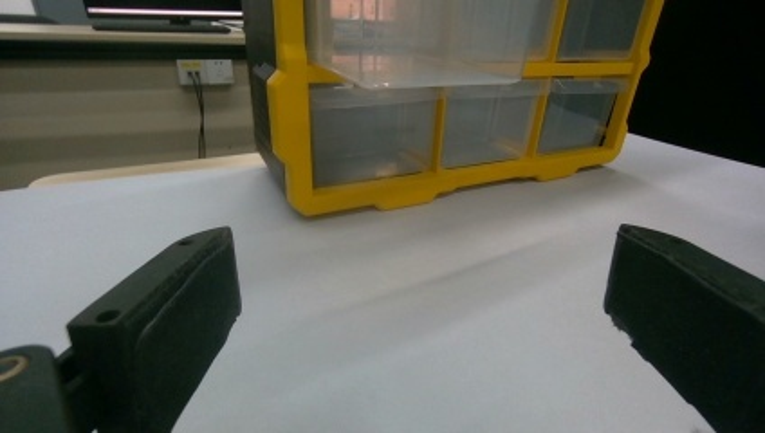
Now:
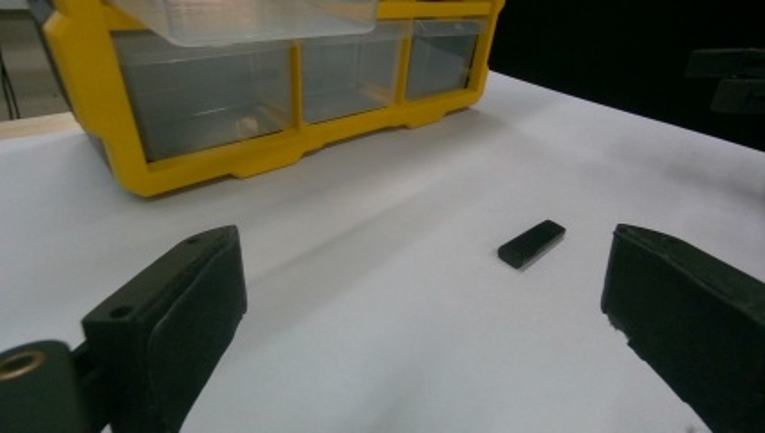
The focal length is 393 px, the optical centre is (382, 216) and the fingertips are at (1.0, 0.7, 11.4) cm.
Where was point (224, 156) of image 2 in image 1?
[371, 189]
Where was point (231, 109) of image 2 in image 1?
[378, 153]
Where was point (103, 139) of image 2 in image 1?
[286, 167]
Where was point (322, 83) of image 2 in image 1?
[456, 137]
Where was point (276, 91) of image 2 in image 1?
[417, 140]
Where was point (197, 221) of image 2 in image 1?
[343, 240]
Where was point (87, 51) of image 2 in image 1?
[291, 98]
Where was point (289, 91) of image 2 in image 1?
[430, 138]
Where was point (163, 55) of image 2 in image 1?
[343, 101]
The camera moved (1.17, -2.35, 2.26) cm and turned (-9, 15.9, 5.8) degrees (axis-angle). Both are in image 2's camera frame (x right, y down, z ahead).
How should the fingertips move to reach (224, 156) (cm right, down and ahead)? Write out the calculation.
Match in image 1: (371, 189)
Lens distortion: small
With the camera's turn undone = (371, 189) rotated by (9, -15.9, -5.8) degrees = (250, 130)
Parallax in x = 250 - 224 = 26 px
Pixels from centre = 250 - 382 = -132 px
Depth = (focal length × move right - pixels from centre × move ahead) / parallax = (393 × 1.17 - (-132) × 2.26) / 26 = (459.81 - (-298.32)) / 26 = 758.13 / 26 = 29.2 cm
Right of the camera = (x - centre x) × depth / focal length = (224 - 382) × 29.2 / 393 = -11.7 cm
Down from the camera = (y - centre y) × depth / focal length = (156 - 216) × 29.2 / 393 = -4.5 cm
From the fingertips = (right, down, depth) - fingertips = (-11.7, -4.5, 29.2) - (1.0, 0.7, 11.4) = (-12.7, -5.2, 17.8) cm
Between the fingers? no
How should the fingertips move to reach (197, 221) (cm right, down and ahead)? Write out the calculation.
Match in image 1: (343, 240)
Lens distortion: small
With the camera's turn undone = (343, 240) rotated by (9, -15.9, -5.8) degrees = (226, 187)
Parallax in y = 187 - 221 = -34 px
Pixels from centre = 187 - 216 = -29 px
Depth = (focal length × move down - pixels from centre × move ahead) / parallax = (393 × (-2.35) - (-29) × 2.26) / (-34) = (-923.55 - (-65.54)) / (-34) = -858.01 / (-34) = 25.2 cm
Right of the camera = (x - centre x) × depth / focal length = (197 - 382) × 25.2 / 393 = -11.9 cm
Down from the camera = (y - centre y) × depth / focal length = (221 - 216) × 25.2 / 393 = 0.3 cm
From the fingertips = (right, down, depth) - fingertips = (-11.9, 0.3, 25.2) - (1.0, 0.7, 11.4) = (-12.9, -0.4, 13.8) cm
Between the fingers? no
